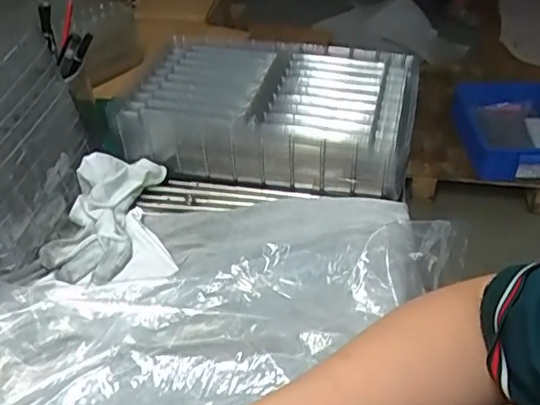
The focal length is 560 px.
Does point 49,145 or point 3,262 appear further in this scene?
point 49,145

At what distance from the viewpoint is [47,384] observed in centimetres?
38.5

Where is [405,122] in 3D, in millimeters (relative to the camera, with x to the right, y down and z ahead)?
(131, -77, 540)

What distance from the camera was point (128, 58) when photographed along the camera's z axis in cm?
83.5

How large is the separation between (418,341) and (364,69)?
1.179 ft

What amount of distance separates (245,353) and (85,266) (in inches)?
6.31

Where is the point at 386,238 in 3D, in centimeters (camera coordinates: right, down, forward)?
(9.5, 3.0, 45.7)

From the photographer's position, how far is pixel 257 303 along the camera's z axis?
0.42 m

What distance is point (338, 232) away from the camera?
475mm

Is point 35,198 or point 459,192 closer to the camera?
point 35,198

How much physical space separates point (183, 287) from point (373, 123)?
23.3 cm

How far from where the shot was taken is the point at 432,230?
17.97 inches

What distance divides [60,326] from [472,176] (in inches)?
58.89

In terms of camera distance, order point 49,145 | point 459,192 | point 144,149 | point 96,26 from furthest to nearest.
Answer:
point 459,192 → point 96,26 → point 144,149 → point 49,145

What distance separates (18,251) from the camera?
0.43m

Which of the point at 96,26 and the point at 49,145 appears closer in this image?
the point at 49,145

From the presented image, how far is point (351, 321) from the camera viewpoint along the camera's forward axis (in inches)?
16.11

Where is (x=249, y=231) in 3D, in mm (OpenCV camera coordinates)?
(-17, 25, 484)

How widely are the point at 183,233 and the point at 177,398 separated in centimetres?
14.9

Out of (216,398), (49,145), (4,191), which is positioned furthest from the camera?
(49,145)

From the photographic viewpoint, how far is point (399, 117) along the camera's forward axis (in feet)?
1.75

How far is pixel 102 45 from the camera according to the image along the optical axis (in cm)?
80.4

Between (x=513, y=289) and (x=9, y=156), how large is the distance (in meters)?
0.36
